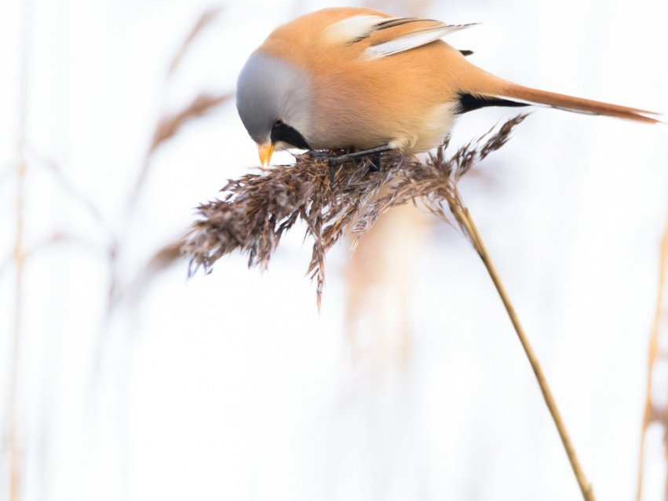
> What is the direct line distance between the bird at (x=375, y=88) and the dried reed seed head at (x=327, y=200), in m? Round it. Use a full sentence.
Measured in 3D, the distance from the bird at (x=375, y=88) to the dried reed seed head at (x=327, y=200) is 0.07 metres.
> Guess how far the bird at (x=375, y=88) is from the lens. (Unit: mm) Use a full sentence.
In camera coordinates, the bird at (x=375, y=88) has a depth of 398 millimetres.
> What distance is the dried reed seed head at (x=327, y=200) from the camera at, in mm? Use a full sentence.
The distance from the camera to the dried reed seed head at (x=327, y=200) is 348 millimetres.
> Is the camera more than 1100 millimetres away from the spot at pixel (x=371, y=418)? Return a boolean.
False
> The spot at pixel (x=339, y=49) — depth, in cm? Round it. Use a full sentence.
In camera coordinates, the spot at pixel (x=339, y=49) has a depth of 41 centimetres.
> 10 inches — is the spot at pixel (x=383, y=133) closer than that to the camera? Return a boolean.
False
